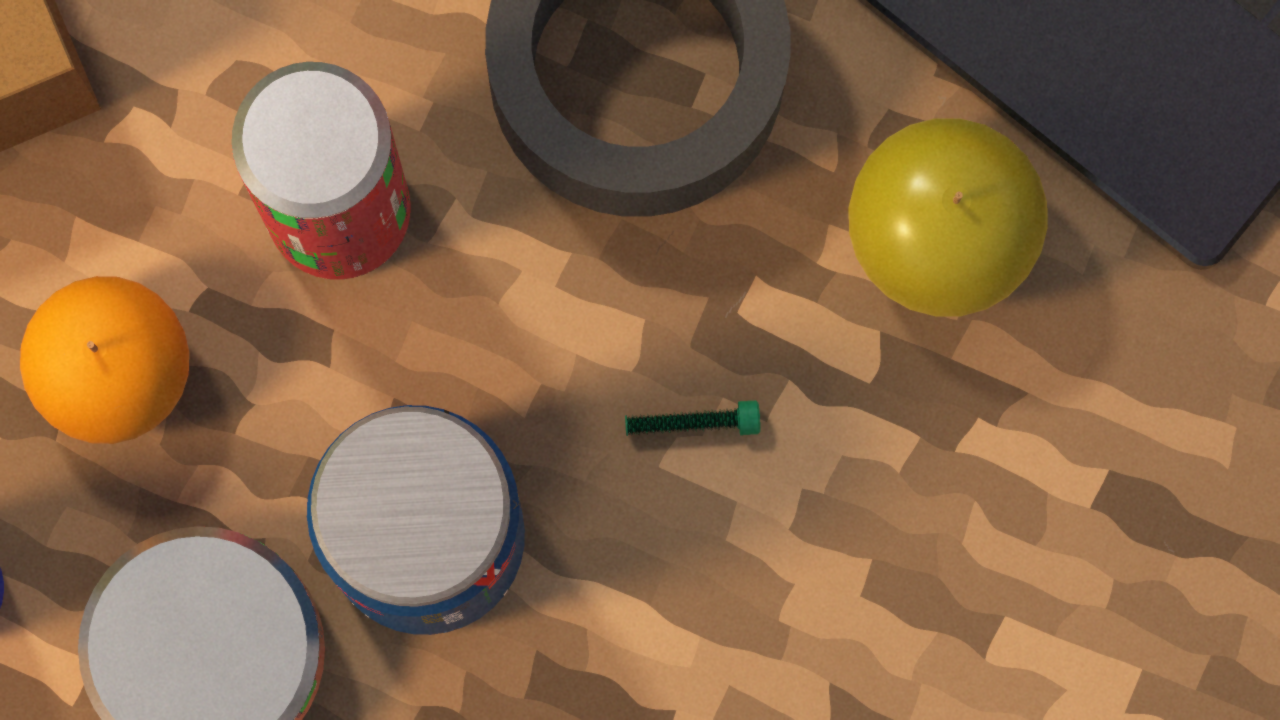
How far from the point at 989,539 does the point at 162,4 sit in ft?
1.189

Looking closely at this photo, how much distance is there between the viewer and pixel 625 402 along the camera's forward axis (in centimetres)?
135.6

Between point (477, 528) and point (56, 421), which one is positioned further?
point (56, 421)

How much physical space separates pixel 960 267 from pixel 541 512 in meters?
0.178

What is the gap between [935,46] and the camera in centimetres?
136.4

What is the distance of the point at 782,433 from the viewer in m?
1.355

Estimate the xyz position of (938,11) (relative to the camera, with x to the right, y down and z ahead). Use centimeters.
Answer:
(11.0, -12.8, 136.6)

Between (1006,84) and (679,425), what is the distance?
6.83 inches

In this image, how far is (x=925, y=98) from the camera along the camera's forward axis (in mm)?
1373

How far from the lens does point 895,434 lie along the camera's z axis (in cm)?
135.6

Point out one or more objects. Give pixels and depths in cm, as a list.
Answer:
- jar [417,519]: 123.4 cm

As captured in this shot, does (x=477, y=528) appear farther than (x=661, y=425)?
No

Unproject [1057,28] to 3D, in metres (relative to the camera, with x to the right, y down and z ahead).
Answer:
(0.153, -0.122, 1.365)

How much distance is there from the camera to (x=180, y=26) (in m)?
1.375

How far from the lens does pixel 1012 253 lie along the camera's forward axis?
51.53 inches

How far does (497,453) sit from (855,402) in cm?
16.3

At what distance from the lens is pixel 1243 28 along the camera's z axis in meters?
1.366

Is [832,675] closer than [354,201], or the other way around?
[354,201]
